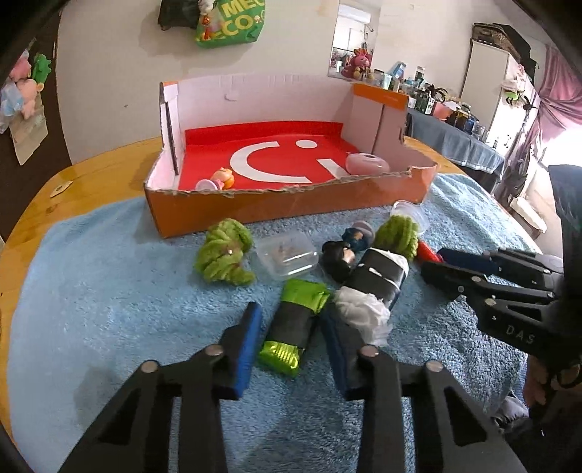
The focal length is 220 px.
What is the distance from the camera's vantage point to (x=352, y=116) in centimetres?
31.7

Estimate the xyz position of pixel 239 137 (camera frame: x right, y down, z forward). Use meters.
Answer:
(-0.079, -0.173, 0.301)

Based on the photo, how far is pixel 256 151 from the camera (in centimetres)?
27.8

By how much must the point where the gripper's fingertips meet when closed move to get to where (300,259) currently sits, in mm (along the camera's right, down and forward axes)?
(6, -30, 14)

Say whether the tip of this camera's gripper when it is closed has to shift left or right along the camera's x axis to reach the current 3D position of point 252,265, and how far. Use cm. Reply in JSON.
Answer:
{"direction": "left", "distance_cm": 2.6}

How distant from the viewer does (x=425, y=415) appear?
4.6 centimetres

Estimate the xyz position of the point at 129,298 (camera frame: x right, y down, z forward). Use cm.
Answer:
(-11.0, 3.2, 12.1)

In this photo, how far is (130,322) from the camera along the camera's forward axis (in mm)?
110

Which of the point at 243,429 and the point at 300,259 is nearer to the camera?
the point at 243,429

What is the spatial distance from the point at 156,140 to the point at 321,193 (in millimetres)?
371

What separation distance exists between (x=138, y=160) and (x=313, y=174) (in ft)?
0.91

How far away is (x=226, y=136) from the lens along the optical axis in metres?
0.29

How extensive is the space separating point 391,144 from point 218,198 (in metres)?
0.25

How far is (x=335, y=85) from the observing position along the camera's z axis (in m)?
0.28

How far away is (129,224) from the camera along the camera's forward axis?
0.549 feet

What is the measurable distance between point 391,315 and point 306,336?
0.202ft

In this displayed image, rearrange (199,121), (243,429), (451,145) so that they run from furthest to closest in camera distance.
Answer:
(451,145)
(199,121)
(243,429)

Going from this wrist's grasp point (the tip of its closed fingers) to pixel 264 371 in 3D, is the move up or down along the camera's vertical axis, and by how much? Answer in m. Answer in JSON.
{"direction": "down", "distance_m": 0.028}

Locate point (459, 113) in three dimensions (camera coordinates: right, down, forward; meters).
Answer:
(1.197, -0.985, 1.016)

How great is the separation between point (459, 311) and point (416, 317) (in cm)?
4.6

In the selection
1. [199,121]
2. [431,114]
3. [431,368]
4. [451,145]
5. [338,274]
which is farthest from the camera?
[431,114]

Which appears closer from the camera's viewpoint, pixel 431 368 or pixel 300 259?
pixel 431 368

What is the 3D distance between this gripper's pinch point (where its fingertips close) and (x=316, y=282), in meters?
0.03

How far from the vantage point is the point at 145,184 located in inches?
4.84

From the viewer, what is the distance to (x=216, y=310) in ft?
0.41

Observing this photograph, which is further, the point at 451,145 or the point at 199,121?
the point at 451,145

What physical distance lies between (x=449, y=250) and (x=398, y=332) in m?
0.09
